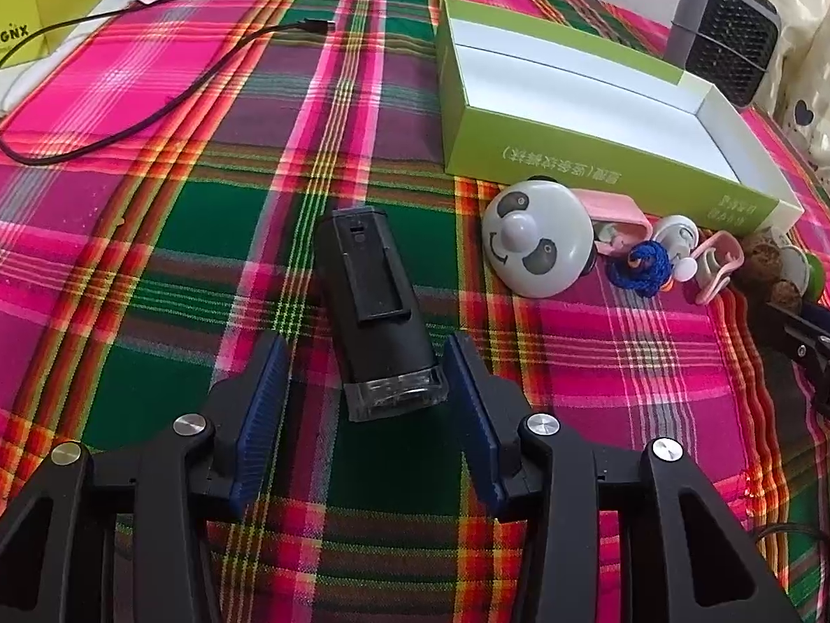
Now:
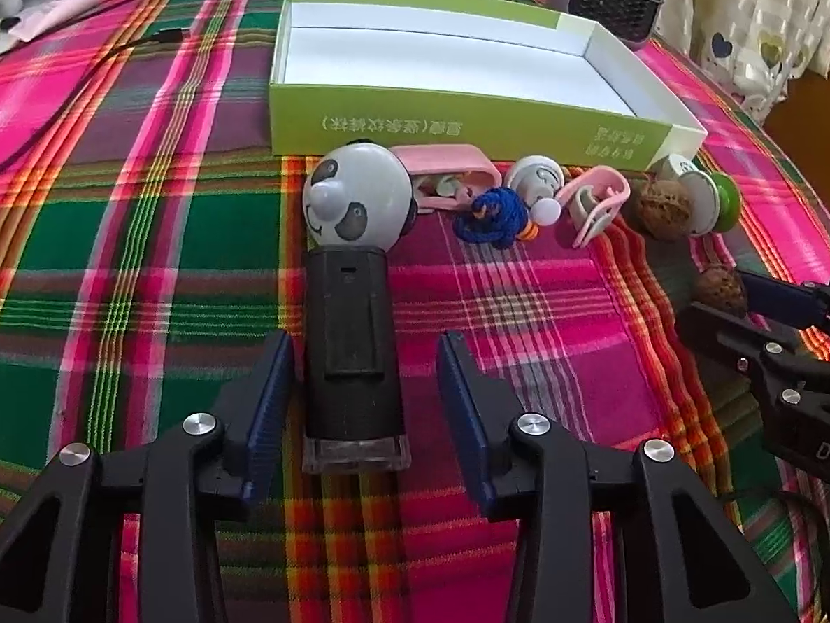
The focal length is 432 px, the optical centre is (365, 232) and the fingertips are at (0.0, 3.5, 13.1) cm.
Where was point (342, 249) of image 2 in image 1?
[526, 279]
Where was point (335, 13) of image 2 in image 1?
[488, 37]
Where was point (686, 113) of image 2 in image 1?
[786, 188]
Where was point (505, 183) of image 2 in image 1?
[654, 237]
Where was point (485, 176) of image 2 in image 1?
[639, 228]
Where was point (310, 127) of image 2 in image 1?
[491, 154]
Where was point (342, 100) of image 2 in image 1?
[526, 134]
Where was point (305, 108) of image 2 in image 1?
[491, 135]
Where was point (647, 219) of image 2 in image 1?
[748, 280]
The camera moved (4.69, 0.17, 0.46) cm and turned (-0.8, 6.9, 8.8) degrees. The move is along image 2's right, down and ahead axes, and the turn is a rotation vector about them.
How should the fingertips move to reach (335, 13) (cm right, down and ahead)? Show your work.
Same point in image 1: (488, 37)
Lens distortion: too large to triangulate
Depth by eye: about 26.5 cm
Right of the camera: about -2.0 cm
Down from the camera: about -14.8 cm
From the fingertips = (right, down, depth) - fingertips = (-2.0, -14.8, 26.5) - (0.0, 3.5, 13.1) = (-2.0, -18.3, 13.4) cm
Would closing now pinch that exact spot? no
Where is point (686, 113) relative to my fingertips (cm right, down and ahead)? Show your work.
Same point in image 1: (786, 188)
Lens distortion: too large to triangulate
Depth by eye: about 20.0 cm
Right of the camera: about 19.4 cm
Down from the camera: about -7.2 cm
From the fingertips = (right, down, depth) - fingertips = (19.4, -7.2, 20.0) - (0.0, 3.5, 13.1) = (19.4, -10.7, 6.9) cm
Would closing now pinch that exact spot? no
